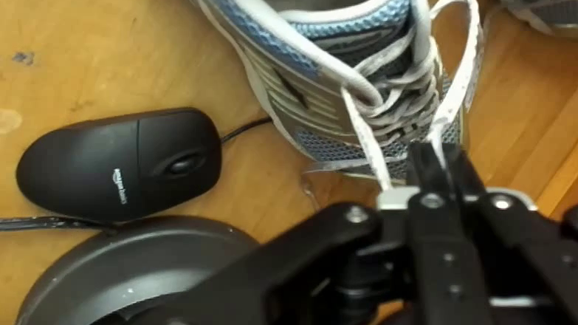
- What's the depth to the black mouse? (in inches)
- Close to 11.2 inches.
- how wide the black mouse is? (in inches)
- Best guess: 2.3 inches.
